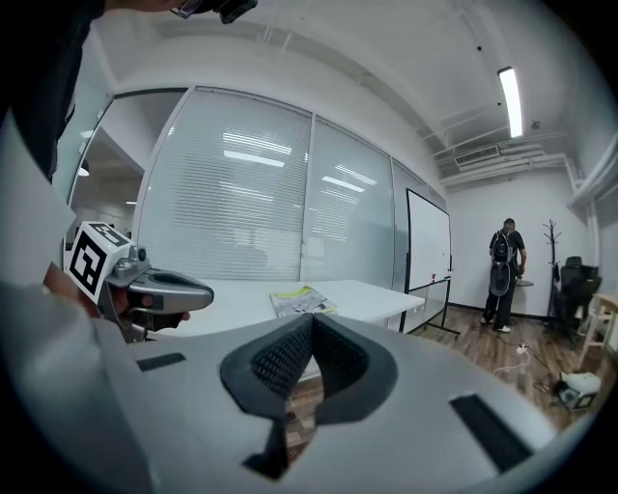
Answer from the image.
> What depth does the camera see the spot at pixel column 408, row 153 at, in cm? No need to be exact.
180 cm or so.
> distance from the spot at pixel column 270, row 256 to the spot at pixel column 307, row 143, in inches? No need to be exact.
Somewhere around 37 in.
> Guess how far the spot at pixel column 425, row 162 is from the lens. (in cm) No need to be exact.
The depth is 207 cm.
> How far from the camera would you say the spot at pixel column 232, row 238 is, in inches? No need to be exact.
32 in from the camera.
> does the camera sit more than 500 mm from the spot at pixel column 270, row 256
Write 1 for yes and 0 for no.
1
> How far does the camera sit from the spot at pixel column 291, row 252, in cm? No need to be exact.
Close to 98 cm.
